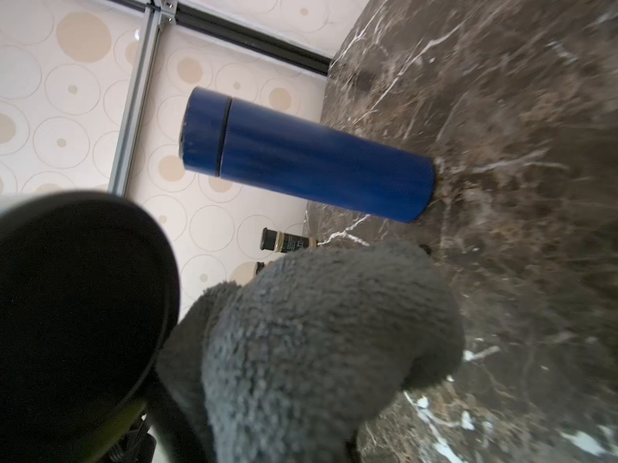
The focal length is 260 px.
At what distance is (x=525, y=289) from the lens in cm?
16.9

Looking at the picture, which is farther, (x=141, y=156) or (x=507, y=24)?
(x=141, y=156)

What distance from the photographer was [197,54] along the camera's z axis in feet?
1.953

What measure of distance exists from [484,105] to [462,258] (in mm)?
113

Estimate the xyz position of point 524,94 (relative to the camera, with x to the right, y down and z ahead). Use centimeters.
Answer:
(14.4, -8.6, 19.0)

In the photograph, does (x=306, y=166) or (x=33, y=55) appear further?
(x=33, y=55)

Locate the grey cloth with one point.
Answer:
(316, 340)

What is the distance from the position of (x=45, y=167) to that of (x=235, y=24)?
51.6 centimetres

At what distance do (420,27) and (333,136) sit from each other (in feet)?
0.663

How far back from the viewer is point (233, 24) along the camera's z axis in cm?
59.1

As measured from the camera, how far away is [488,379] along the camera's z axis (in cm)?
17.9

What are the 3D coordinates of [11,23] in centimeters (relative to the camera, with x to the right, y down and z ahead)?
(-61.8, -40.3, 47.2)

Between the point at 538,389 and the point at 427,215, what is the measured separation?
137 mm

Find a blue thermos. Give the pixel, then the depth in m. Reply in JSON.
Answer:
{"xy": [308, 159], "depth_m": 0.213}

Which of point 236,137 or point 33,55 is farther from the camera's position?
point 33,55

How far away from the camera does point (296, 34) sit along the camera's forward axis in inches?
23.98

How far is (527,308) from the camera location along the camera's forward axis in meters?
0.166

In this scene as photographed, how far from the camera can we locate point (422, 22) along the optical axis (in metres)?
0.312

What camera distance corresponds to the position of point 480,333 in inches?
7.41
